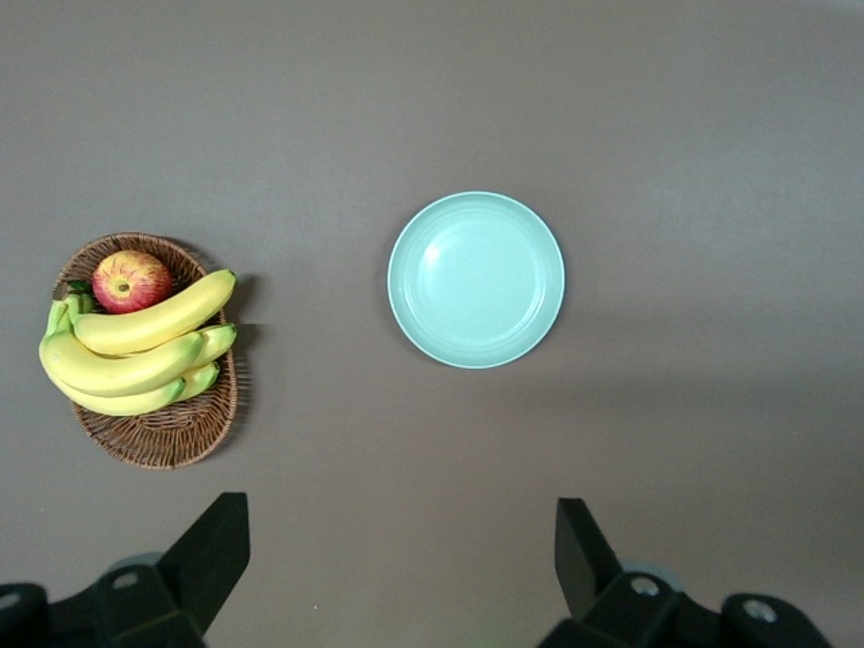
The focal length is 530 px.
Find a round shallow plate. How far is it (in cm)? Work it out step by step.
Position in the image: (475, 273)
Opposite edges: (388, 280), (563, 280)
Apparent span = 563 - 388 = 175 px
Actual span ≈ 19.8 cm
Distance from the camera = focal length * actual span / apparent span = 530 * 19.8 / 175 = 60.0 cm
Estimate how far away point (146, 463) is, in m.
0.625
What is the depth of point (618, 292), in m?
0.610
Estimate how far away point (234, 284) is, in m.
0.572
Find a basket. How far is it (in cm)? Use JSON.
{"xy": [172, 438], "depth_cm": 63.7}
